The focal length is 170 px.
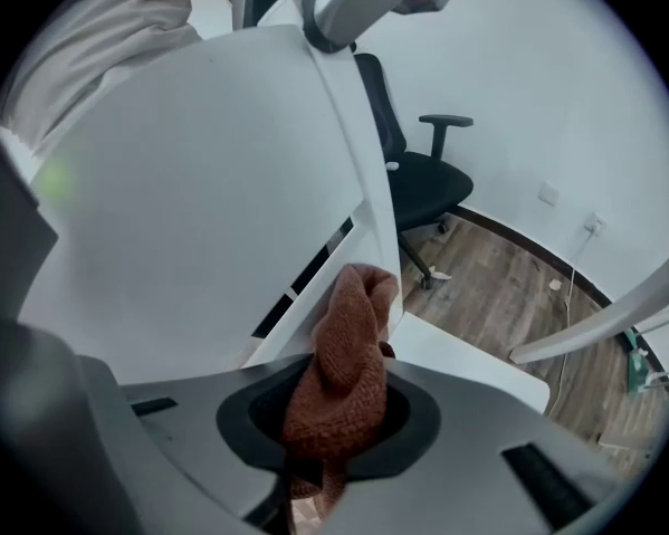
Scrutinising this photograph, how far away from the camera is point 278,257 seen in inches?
3.30

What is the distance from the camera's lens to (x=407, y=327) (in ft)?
1.089

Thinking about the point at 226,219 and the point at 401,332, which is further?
the point at 401,332

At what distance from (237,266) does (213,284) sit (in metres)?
0.013

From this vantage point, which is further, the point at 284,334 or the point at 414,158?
the point at 414,158

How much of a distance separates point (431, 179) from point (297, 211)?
0.669 meters

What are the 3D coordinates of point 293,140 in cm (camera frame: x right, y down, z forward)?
(-1.9, -5.9, 6.6)

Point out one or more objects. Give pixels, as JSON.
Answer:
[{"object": "rust-brown cloth", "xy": [346, 349]}]

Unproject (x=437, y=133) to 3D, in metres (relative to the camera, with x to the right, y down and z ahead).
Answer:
(0.410, -0.535, 0.502)

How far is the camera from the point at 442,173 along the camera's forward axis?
521 mm

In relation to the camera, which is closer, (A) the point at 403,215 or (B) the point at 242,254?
(B) the point at 242,254

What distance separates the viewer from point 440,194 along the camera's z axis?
1.615 ft

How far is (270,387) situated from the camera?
0.063 m

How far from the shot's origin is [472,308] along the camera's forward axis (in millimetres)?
643

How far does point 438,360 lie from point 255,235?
377 millimetres

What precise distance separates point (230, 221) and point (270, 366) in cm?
7.5

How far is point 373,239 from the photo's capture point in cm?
13.3

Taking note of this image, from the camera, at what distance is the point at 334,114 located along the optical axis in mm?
71
